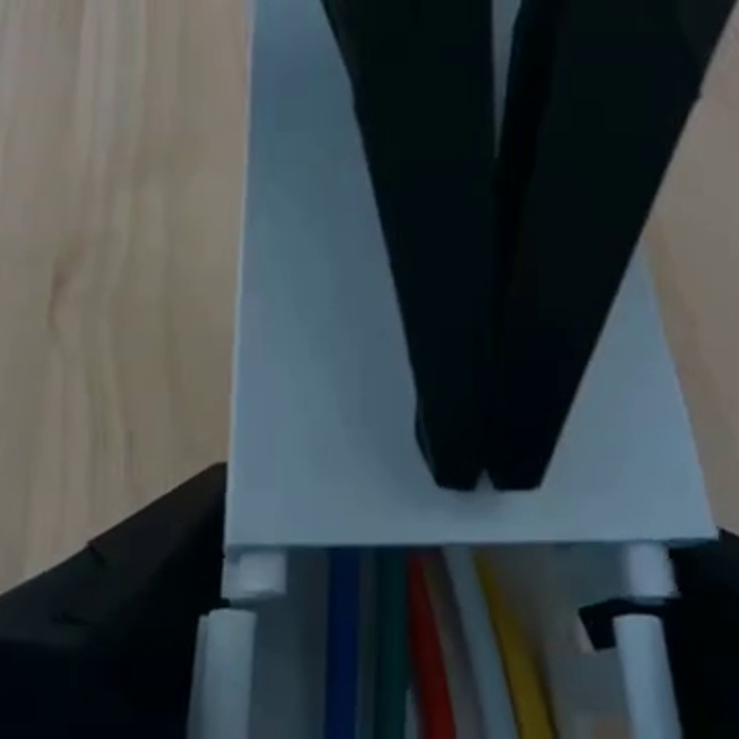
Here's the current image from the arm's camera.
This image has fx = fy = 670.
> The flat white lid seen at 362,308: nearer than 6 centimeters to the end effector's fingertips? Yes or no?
yes
